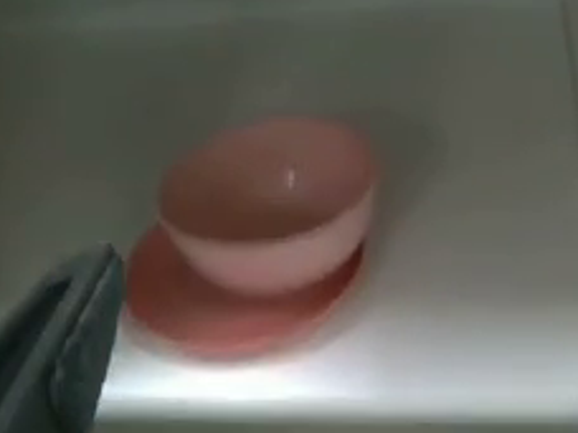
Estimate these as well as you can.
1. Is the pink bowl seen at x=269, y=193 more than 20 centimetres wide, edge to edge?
no
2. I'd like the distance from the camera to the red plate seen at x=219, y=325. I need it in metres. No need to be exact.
0.51
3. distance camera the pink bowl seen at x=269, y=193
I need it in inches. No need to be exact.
22
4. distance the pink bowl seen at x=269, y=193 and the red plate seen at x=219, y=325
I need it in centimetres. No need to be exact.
11
